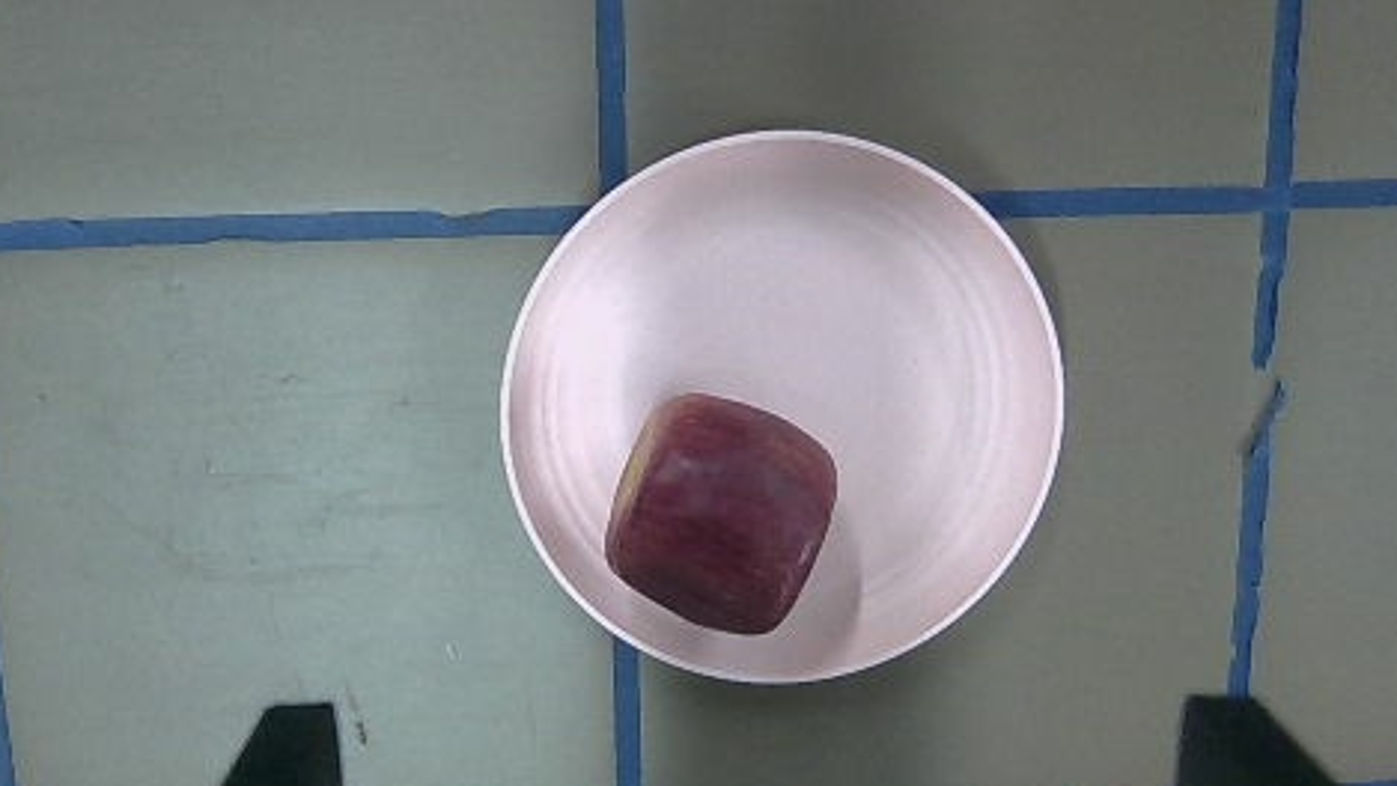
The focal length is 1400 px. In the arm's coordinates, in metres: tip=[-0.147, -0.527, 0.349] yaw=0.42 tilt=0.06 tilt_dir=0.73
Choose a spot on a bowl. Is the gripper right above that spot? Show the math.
Bowl: at (805, 275)
Where the gripper would land: (655, 323)
Error right in the image: about 0.054 m
Error up in the image: about 0.016 m
Image right, in the arm's axes = (cos(yaw), sin(yaw)) = (cos(0.42), sin(0.42)) = (0.913, 0.408)
Image up, in the arm's axes = (-sin(yaw), cos(yaw)) = (-0.408, 0.913)
Move = error right * image right + error up * image up = 0.054 * (0.913, 0.408) + 0.016 * (-0.408, 0.913) = (0.043, 0.037) m
New position = tip + move = (-0.147, -0.527) + (0.043, 0.037) = (-0.104, -0.490) m
Distance to move = sqrt(0.043^2 + 0.037^2) = 0.057 m
Lined up (within 0.02 m)? 0.057 >= 0.02, so no
